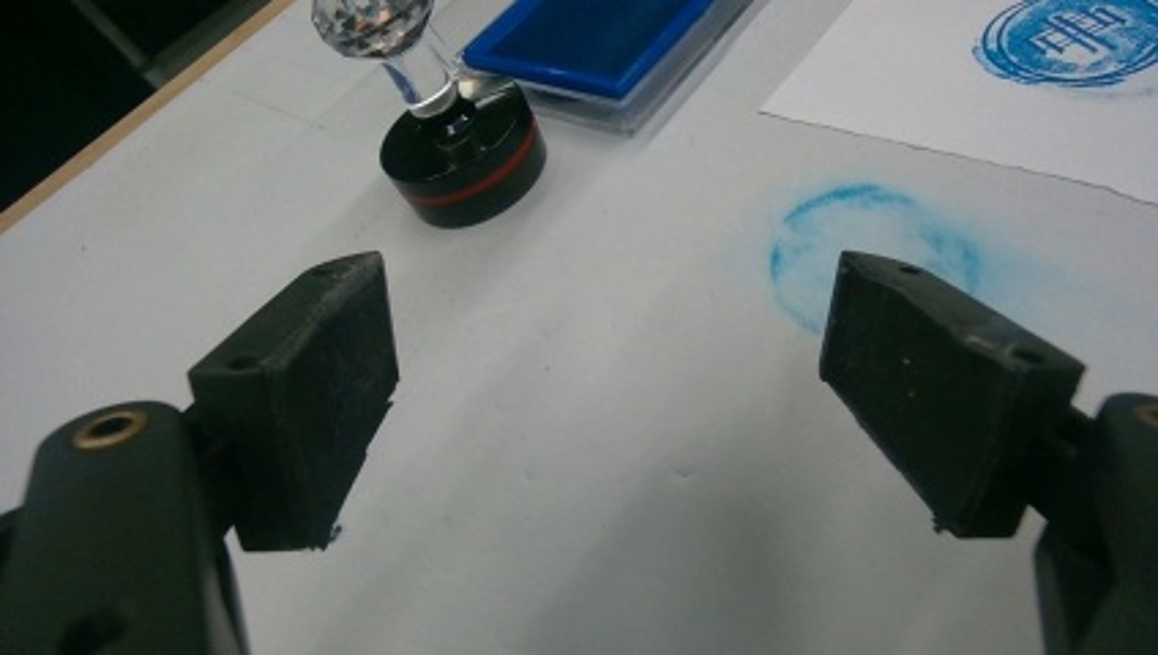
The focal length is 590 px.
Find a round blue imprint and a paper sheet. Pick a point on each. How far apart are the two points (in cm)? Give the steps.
Round blue imprint: pixel (867, 219), depth ≈ 14.9 cm
Paper sheet: pixel (1011, 83), depth ≈ 15.7 cm
Difference across the image ≈ 5.8 cm
Depth difference = 15.7 − 14.9 = 0.8 cm
Distance = √(difference across the image² + depth difference²) = √(5.8² + 0.8²) = 5.9 cm
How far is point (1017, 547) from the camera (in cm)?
10.2
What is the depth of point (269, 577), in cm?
14.6
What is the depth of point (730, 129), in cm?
18.2
